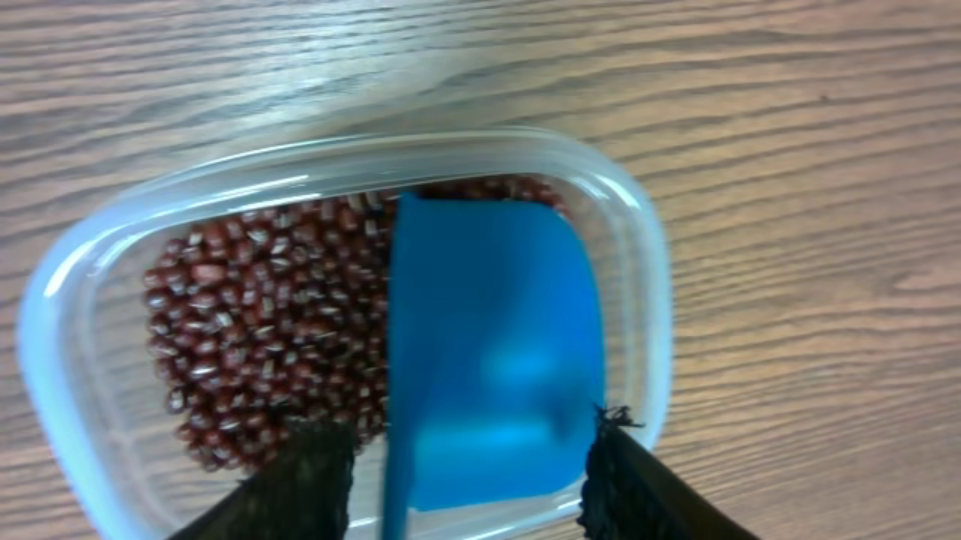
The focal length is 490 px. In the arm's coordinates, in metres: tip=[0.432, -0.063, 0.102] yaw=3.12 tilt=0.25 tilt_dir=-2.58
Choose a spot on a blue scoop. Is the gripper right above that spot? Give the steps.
Blue scoop: pixel (496, 344)
Where the gripper would land: (454, 380)
Error right in the picture: about 0.011 m
Error up in the picture: about 0.007 m
Picture right, in the arm's axes = (cos(yaw), sin(yaw)) = (cos(3.12), sin(3.12)) = (-1.000, 0.022)
Picture up, in the arm's axes = (-sin(yaw), cos(yaw)) = (-0.022, -1.000)
Move = error right * picture right + error up * picture up = 0.011 * (-1.000, 0.022) + 0.007 * (-0.022, -1.000) = (-0.011, -0.007) m
Target = tip + move = (0.432, -0.063) + (-0.011, -0.007) = (0.421, -0.070) m
Distance to move = sqrt((-0.011)^2 + (-0.007)^2) = 0.013 m
Lined up (within 0.02 m)? 0.013 < 0.02, so yes
